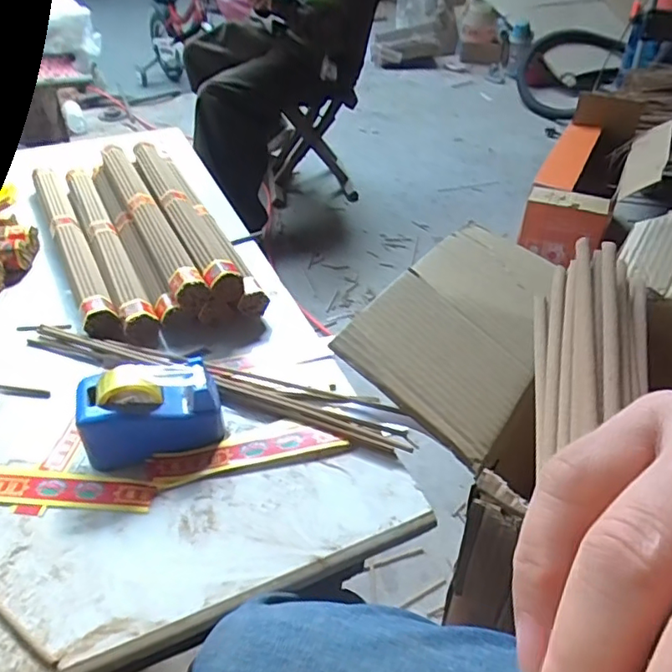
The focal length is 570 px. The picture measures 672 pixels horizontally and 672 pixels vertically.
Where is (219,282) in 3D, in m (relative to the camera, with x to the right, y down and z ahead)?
(-0.106, -0.048, 0.524)

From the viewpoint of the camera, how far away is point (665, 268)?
0.622 metres

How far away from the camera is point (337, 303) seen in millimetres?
1277

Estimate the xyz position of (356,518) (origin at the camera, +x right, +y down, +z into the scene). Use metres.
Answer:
(0.014, 0.126, 0.396)

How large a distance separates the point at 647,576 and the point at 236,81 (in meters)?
1.483

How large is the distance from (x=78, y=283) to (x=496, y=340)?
1.329 ft

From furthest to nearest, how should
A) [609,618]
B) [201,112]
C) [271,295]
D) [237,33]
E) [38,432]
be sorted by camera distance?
[237,33]
[201,112]
[271,295]
[38,432]
[609,618]

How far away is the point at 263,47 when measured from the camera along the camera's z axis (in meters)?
1.538

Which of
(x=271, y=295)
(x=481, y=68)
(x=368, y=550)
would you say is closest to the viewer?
(x=368, y=550)

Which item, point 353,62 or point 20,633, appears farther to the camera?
point 353,62

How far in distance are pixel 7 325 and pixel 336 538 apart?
0.407 m

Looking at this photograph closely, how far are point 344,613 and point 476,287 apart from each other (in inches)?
13.20

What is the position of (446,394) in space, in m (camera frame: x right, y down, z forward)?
(0.089, 0.047, 0.462)

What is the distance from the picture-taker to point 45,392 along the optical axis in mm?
486

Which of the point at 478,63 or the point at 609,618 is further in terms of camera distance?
the point at 478,63

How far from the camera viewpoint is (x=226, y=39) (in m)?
1.561

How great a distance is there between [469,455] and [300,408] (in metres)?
0.137

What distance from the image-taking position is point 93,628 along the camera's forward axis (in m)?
0.342

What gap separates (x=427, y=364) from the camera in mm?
474

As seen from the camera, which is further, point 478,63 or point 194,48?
point 478,63

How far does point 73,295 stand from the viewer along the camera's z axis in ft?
1.838

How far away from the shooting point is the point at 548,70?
2.232m
